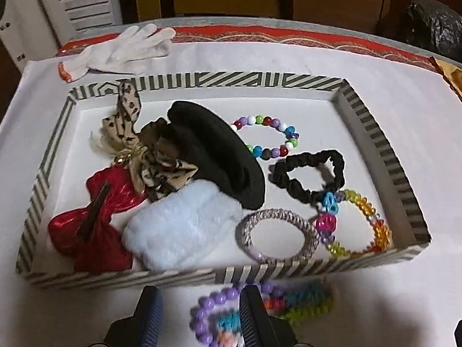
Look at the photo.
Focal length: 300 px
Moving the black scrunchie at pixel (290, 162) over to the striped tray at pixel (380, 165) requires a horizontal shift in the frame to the right.
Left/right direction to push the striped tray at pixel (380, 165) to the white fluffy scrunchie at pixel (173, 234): left.
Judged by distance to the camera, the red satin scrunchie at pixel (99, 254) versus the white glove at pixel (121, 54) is closer.
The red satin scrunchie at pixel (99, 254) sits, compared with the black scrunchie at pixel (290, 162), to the left in the photo.
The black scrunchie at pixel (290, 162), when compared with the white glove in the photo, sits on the right.
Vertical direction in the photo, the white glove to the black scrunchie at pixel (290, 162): down.
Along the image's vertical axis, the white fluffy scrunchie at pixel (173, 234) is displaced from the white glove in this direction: down.
